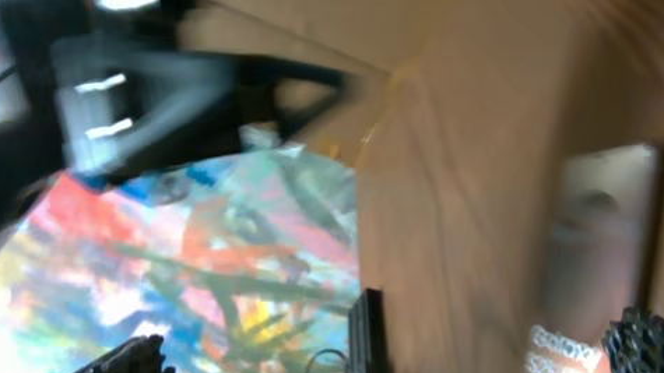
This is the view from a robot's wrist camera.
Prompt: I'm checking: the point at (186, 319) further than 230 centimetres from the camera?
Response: no

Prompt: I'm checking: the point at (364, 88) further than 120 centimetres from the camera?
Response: no

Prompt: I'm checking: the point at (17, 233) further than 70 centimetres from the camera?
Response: yes

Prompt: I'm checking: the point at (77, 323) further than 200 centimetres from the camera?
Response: no

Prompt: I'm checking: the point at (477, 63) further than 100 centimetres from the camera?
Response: no

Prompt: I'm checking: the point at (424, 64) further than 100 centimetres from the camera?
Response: no

